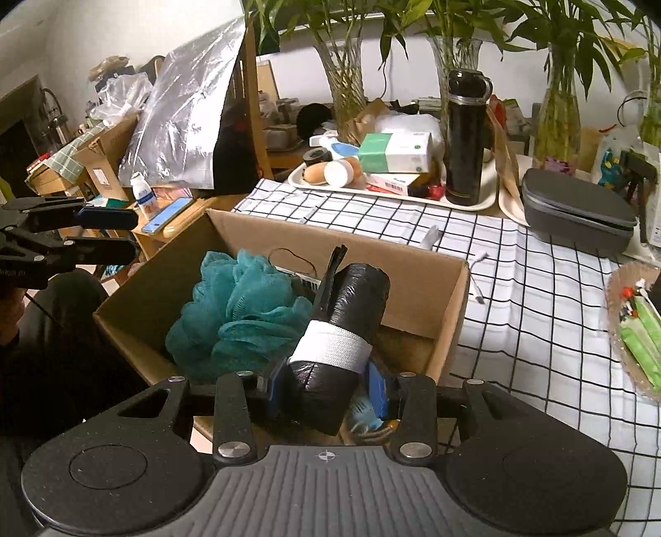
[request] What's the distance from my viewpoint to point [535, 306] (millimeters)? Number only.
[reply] 336
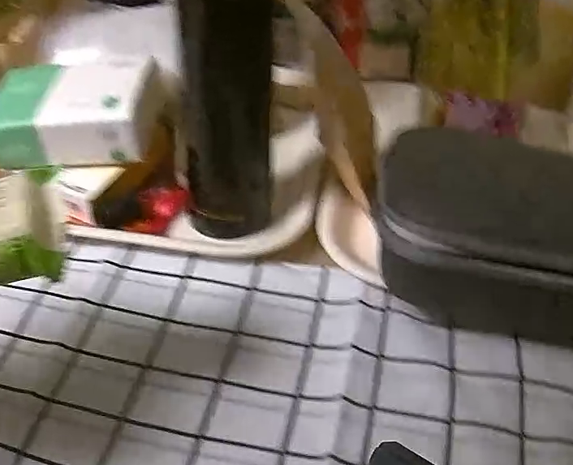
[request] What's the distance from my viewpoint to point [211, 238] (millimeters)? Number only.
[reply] 454
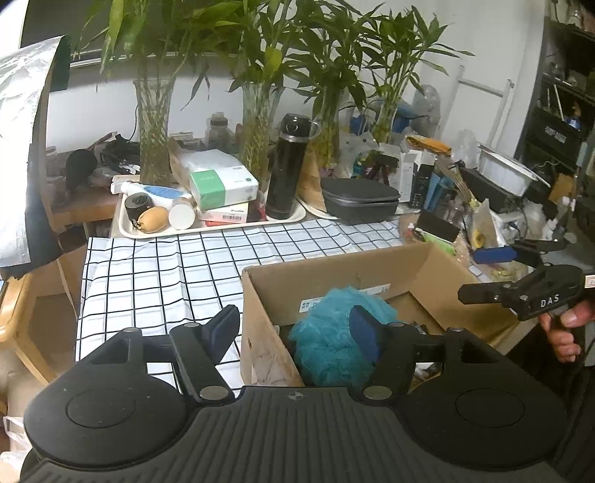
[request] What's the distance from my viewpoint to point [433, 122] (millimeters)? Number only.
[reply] 1290
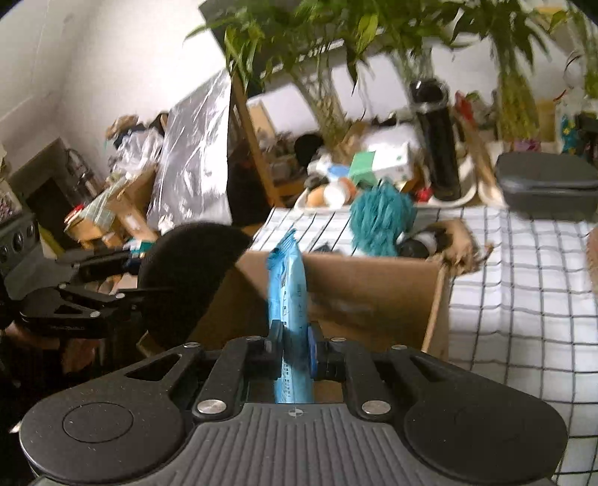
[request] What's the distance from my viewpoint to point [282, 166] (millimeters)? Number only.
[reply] 1125
